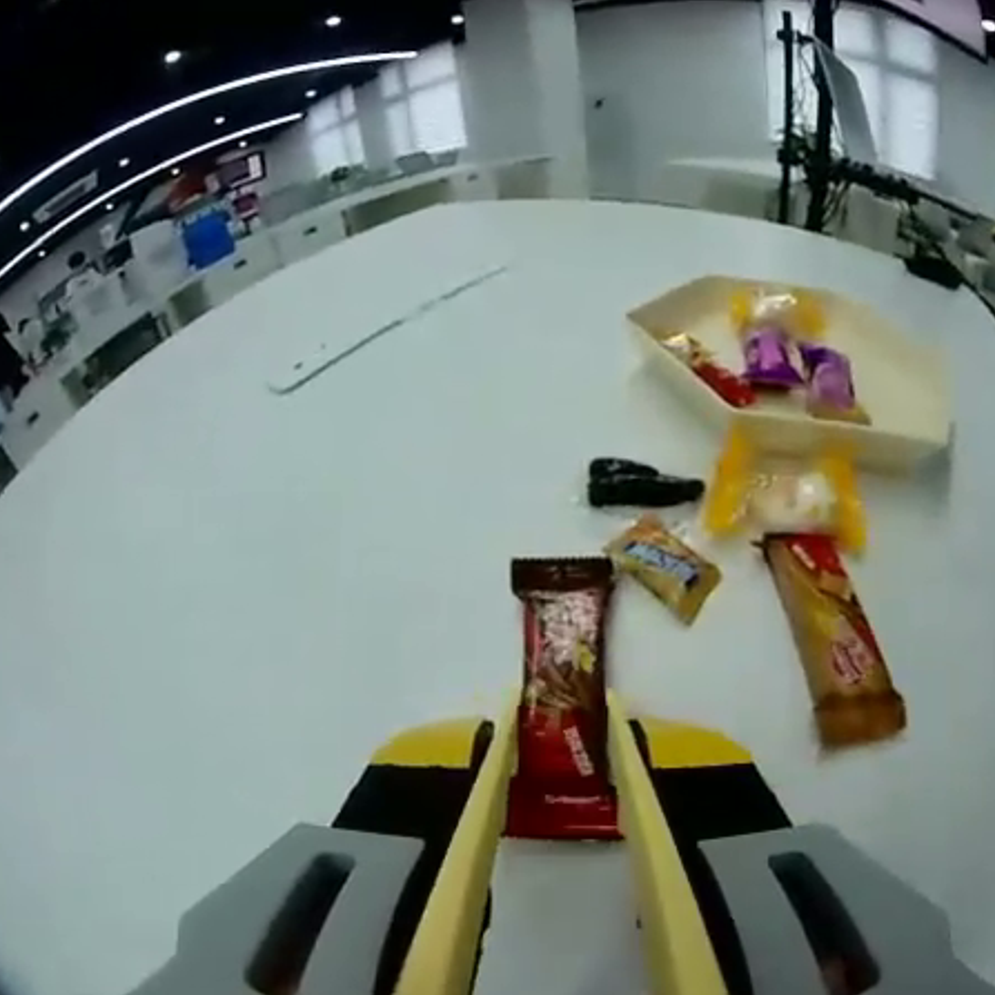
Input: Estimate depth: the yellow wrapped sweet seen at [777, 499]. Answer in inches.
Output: 6.8 in
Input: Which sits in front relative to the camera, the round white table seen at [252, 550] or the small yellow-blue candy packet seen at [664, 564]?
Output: the small yellow-blue candy packet
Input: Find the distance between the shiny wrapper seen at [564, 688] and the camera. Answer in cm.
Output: 13.9 cm
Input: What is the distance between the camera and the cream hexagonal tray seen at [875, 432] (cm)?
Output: 17.4 cm
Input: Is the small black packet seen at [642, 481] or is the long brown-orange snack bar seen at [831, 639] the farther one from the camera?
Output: the small black packet
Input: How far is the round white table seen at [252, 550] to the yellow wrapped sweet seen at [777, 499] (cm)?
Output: 24.8 cm
